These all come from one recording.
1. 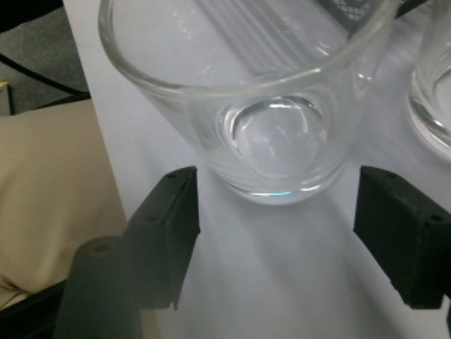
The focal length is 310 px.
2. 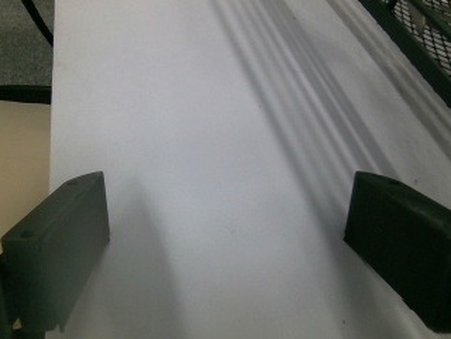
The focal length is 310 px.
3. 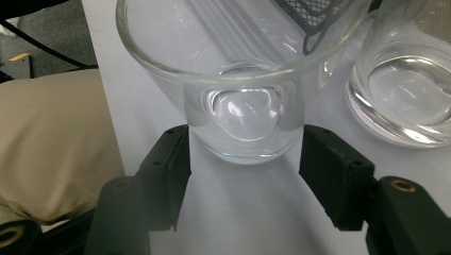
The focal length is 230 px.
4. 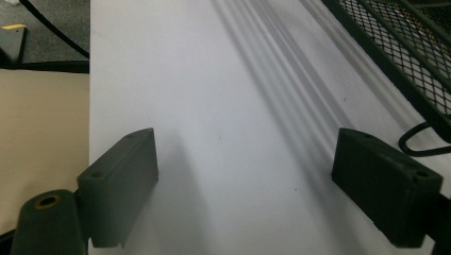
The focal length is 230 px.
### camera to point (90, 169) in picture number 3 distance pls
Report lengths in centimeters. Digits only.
25.8

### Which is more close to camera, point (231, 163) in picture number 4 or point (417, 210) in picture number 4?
point (417, 210) in picture number 4

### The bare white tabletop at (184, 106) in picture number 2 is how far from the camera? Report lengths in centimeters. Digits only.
12.7

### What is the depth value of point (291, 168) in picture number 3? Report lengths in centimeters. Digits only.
12.4

